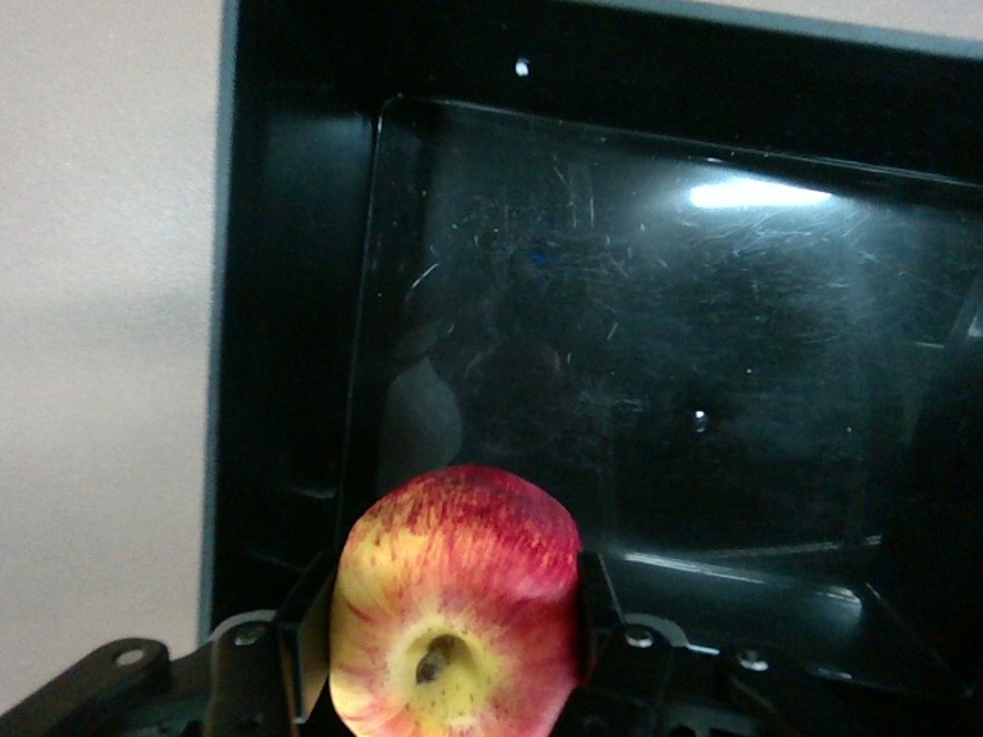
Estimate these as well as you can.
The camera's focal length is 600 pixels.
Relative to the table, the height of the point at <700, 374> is 0.0cm.
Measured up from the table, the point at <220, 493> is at 9.9cm.
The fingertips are 10.5cm off the table.
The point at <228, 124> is 10.4cm above the table.
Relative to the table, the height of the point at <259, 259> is 8.5cm.
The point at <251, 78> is 9.7cm above the table.
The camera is 24.9cm above the table.
